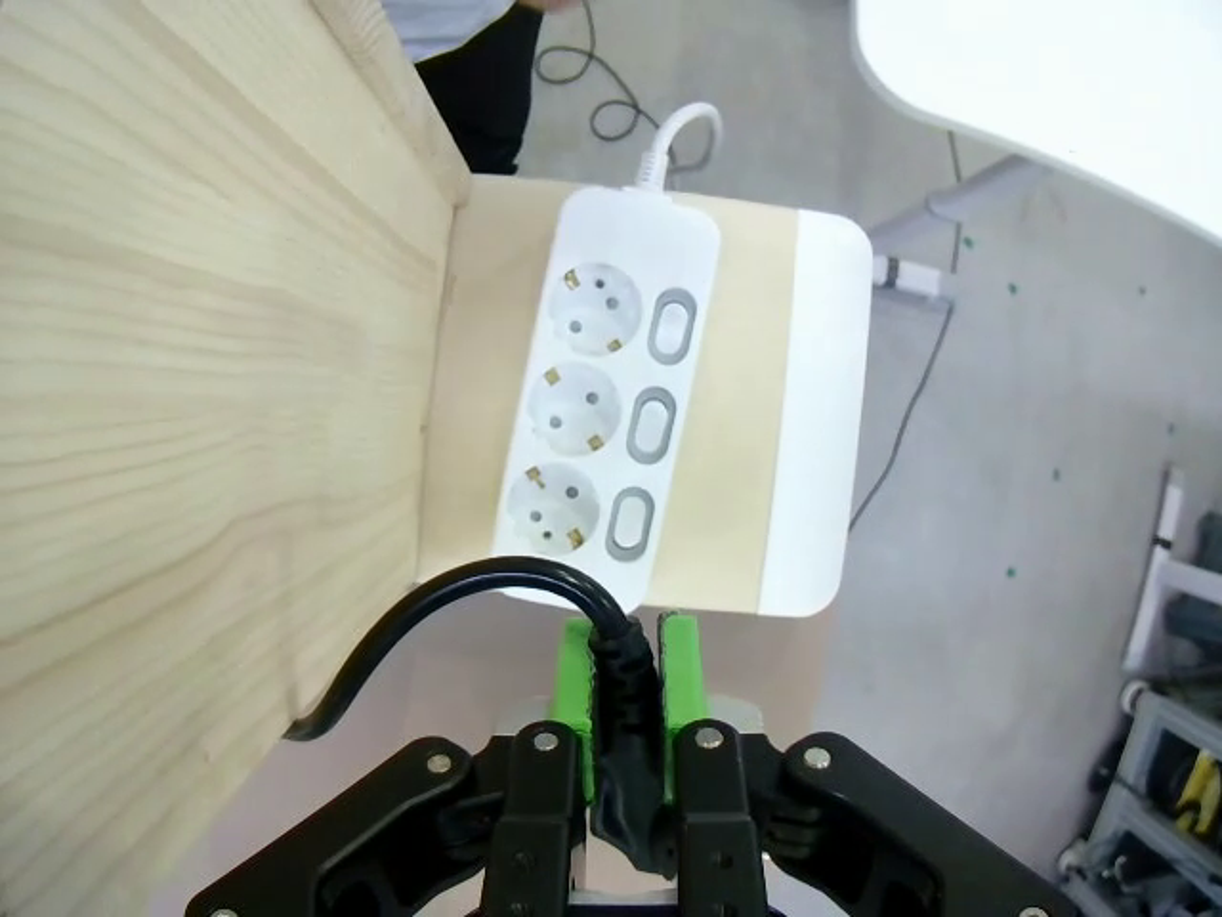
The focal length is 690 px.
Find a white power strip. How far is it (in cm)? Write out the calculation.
Position in the image: (625, 297)
Opposite edges: (525, 376), (685, 410)
Size in pixels = sqrt((685 - 525)^2 + (410 - 376)^2) = 164 px
Actual size: about 6.8 cm
Depth = focal length * actual size / size in pixels = 690 * 6.8 / 164 = 28.6 cm
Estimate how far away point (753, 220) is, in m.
0.321
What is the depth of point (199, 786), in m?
0.118
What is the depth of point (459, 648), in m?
0.383
